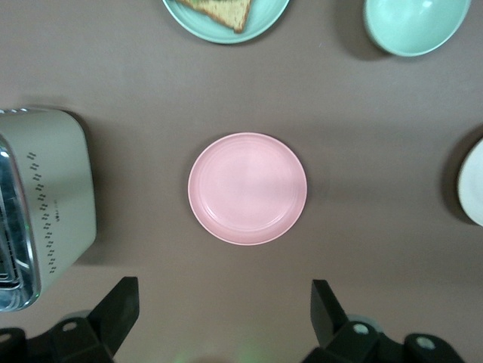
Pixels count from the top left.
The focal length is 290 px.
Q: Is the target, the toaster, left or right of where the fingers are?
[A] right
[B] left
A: B
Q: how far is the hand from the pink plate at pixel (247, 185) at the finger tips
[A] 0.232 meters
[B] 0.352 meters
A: B
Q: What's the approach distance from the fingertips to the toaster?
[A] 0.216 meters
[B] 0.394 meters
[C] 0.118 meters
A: A
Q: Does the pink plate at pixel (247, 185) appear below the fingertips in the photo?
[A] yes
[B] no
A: B
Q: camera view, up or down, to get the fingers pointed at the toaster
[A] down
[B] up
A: B
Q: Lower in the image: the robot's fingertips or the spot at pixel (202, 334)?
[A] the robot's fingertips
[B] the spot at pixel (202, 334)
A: B
